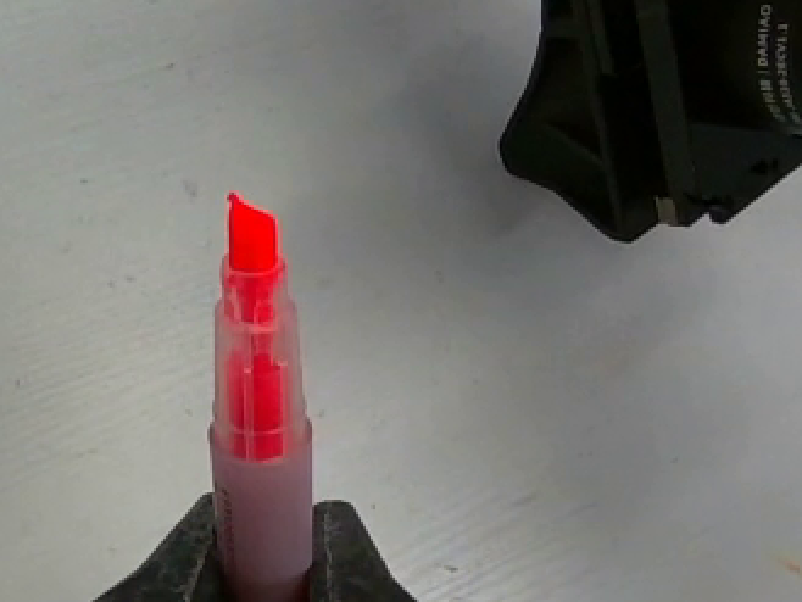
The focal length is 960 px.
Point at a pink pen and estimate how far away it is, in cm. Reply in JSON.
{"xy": [259, 435], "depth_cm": 9.8}
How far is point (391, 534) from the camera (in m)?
0.32
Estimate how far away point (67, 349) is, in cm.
29.4
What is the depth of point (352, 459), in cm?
31.5
